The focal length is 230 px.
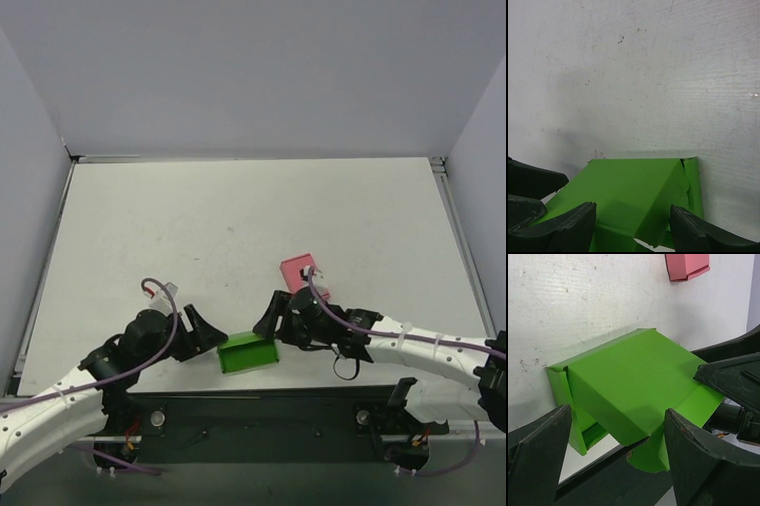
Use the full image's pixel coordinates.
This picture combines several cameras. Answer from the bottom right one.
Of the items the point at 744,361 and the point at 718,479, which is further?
the point at 744,361

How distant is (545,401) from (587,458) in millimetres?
85

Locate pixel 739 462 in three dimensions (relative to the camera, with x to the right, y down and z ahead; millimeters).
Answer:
(29, 22, 61)

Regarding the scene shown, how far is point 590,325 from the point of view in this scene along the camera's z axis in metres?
0.21

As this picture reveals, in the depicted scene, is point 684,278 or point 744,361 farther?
point 684,278

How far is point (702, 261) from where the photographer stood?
31.8 cm

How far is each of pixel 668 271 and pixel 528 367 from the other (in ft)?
0.74

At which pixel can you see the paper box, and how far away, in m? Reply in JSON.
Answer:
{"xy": [631, 383], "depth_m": 0.170}

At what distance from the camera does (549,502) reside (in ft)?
0.35

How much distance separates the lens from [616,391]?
0.16 metres

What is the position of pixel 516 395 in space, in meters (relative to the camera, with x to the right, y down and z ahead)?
(-0.087, 0.012, 0.163)

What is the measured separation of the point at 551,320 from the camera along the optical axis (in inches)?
6.96

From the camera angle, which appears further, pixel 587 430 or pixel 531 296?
pixel 587 430

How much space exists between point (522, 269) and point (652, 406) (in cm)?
13.1

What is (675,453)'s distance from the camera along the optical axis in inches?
4.41

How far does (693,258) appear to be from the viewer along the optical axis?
0.29m

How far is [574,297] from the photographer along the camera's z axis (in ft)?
0.63

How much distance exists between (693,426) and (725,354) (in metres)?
0.16
